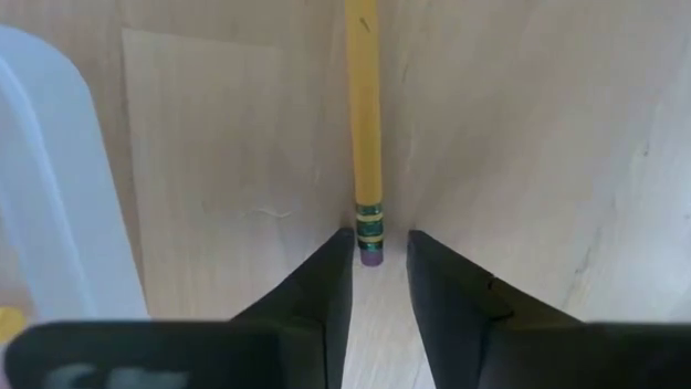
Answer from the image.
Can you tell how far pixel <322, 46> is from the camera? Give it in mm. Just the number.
85
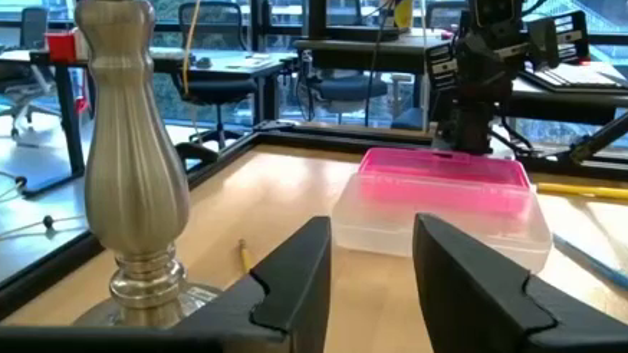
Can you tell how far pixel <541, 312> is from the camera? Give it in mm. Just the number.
62
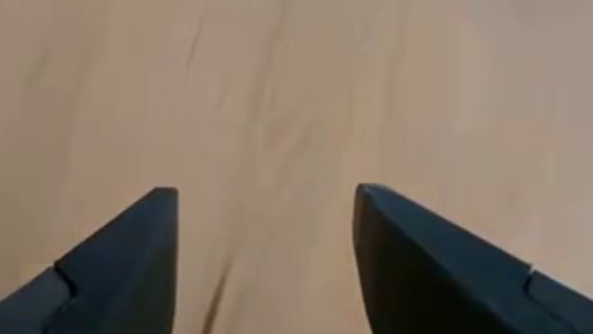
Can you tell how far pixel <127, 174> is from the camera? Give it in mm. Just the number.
174
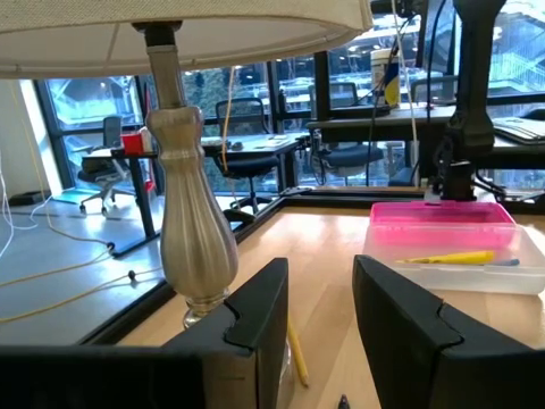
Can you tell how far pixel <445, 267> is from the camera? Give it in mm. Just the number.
425
